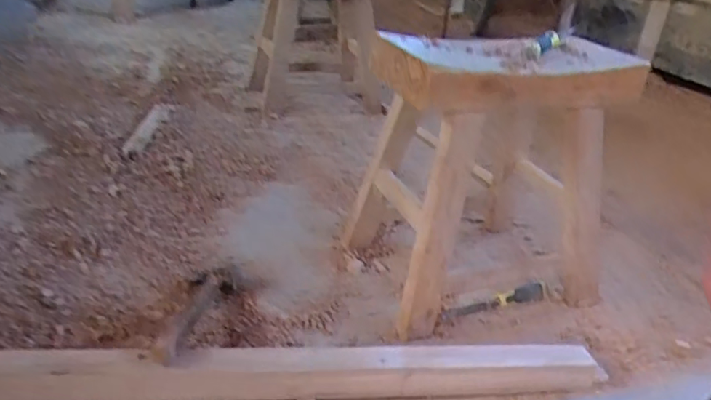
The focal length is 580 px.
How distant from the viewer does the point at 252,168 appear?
1.631 meters

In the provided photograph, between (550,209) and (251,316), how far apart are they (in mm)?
842

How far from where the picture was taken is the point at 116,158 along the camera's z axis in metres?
1.536

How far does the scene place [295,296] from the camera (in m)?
1.157

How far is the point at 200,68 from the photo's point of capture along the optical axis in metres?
2.456

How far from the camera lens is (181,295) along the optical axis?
111.3cm

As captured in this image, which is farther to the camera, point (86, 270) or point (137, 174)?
point (137, 174)

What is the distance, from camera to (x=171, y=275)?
1158mm

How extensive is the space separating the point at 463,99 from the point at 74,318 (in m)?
0.763

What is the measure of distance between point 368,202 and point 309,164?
51.2 centimetres

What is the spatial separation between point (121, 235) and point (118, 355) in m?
0.436

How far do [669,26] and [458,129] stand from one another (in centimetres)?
200.6

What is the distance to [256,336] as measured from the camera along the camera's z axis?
1.029m

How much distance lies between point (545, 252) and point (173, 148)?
3.444 feet

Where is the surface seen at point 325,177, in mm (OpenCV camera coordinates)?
(-84, -64, 1614)

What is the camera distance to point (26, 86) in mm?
2079

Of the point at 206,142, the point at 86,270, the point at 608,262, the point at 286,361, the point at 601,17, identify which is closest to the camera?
the point at 286,361

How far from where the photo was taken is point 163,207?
136.9 cm

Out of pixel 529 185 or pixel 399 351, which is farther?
pixel 529 185

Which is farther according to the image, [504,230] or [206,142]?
[206,142]

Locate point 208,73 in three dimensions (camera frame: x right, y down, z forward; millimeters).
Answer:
(-604, -518, 2386)

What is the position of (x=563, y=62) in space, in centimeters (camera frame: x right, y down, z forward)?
(36.4, -24.1, 101.5)

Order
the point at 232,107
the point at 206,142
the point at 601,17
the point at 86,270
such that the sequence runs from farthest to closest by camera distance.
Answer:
the point at 601,17 → the point at 232,107 → the point at 206,142 → the point at 86,270
